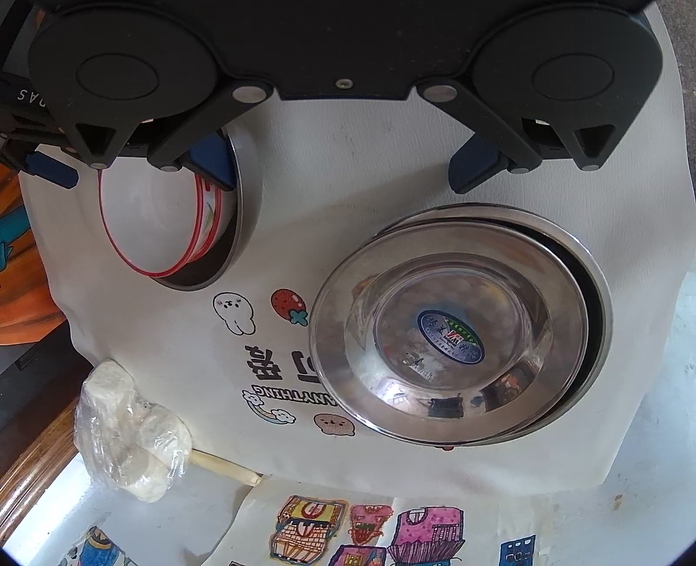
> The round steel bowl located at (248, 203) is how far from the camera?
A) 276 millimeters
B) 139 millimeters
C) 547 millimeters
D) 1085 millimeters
B
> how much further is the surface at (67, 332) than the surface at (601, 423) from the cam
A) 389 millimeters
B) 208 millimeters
A
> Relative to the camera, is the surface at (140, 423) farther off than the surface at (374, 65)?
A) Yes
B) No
A
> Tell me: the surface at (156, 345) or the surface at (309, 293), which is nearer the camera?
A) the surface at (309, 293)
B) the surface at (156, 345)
A
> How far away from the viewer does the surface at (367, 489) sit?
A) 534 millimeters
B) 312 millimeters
B
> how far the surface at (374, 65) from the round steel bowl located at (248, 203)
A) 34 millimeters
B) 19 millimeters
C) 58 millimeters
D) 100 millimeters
D
